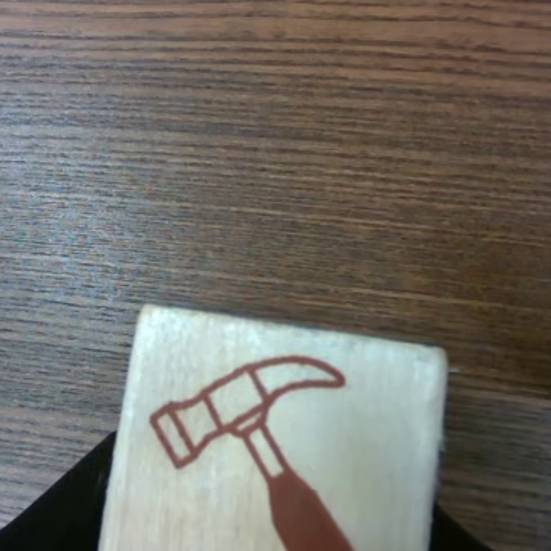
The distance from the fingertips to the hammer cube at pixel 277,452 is 3 cm.
